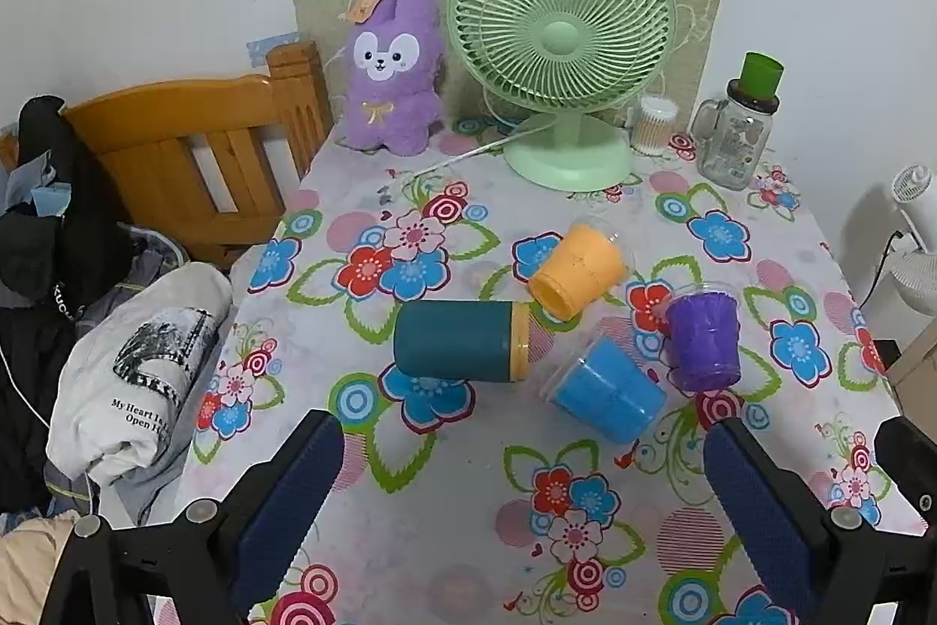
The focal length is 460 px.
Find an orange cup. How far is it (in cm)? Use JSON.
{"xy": [585, 264], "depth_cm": 41.0}
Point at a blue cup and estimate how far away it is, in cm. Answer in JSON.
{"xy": [601, 386], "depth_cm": 33.0}
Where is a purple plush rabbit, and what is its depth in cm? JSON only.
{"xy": [393, 53], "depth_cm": 51.8}
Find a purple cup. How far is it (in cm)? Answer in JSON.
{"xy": [702, 311], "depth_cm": 37.3}
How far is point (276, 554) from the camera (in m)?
0.072
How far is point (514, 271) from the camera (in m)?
0.477
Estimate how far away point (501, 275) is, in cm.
47.2
